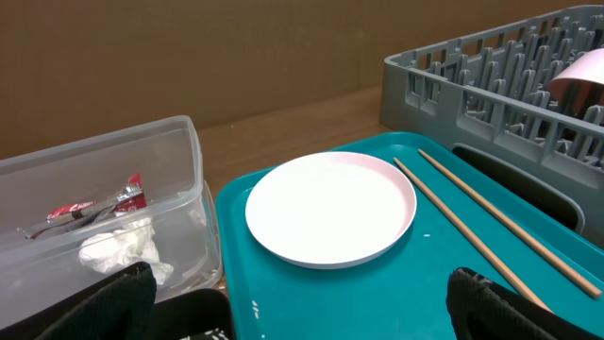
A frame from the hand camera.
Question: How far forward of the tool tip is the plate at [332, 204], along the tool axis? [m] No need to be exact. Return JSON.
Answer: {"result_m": 0.23}

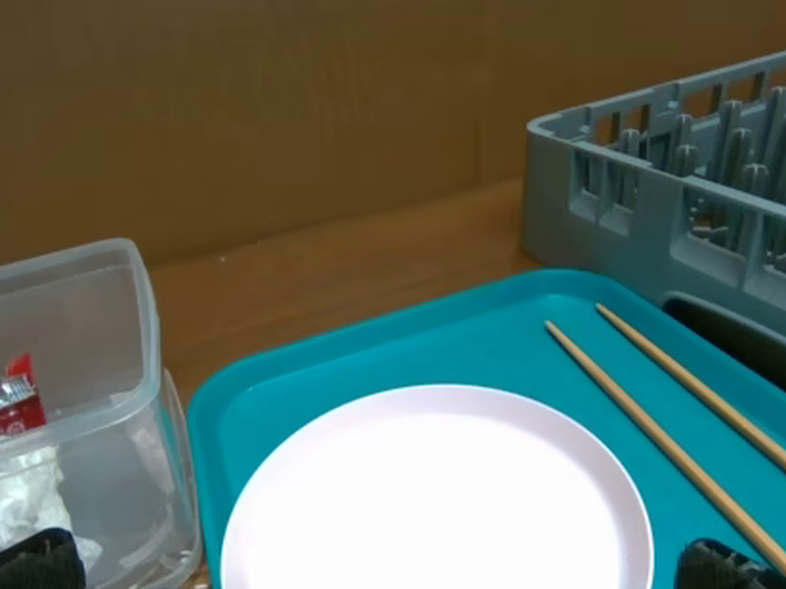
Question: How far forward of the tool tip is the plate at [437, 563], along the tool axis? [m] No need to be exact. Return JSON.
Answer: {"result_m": 0.14}

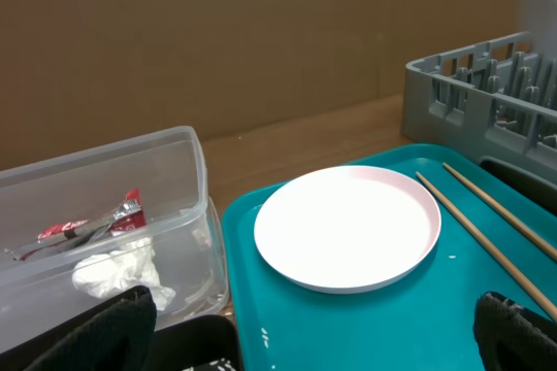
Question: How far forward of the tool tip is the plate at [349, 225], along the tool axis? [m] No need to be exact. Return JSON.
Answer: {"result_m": 0.23}

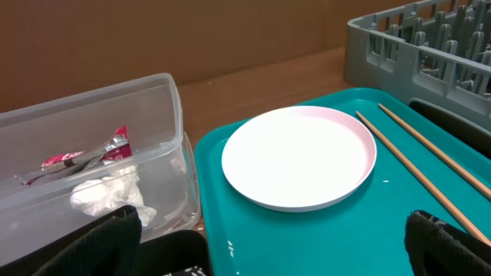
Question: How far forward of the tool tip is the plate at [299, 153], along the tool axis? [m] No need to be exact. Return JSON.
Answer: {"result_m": 0.23}

